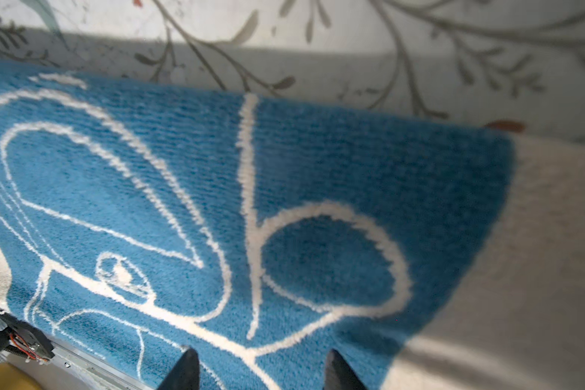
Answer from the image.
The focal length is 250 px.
The gap between the jaw tips and the blue towel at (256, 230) is about 48 mm.
